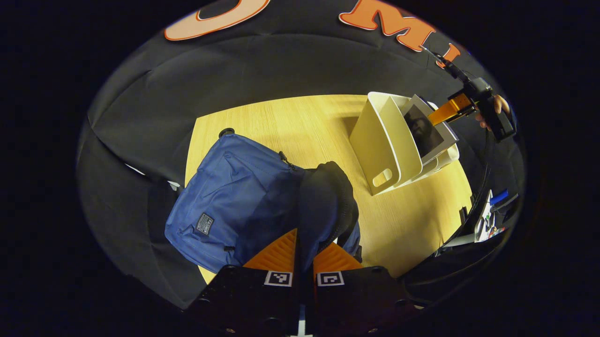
depth from camera for pixel (346, 163)
A: 267 mm
B: 419 mm
Answer: B
Next: pixel (281, 195) or pixel (366, 201), which is closer to the camera?
A: pixel (281, 195)
B: pixel (366, 201)
Answer: A
how much further back is pixel (408, 94) compared to pixel (403, 224)
A: 158 mm
B: 79 mm
C: 314 mm
Answer: A
What's the distance from my viewpoint to pixel (395, 133)?
A: 110 mm
B: 285 mm
C: 177 mm
D: 460 mm
Answer: B
Judging from the image, how far is pixel (408, 94) from pixel (375, 157)?
A: 568 mm
B: 369 mm
Answer: A
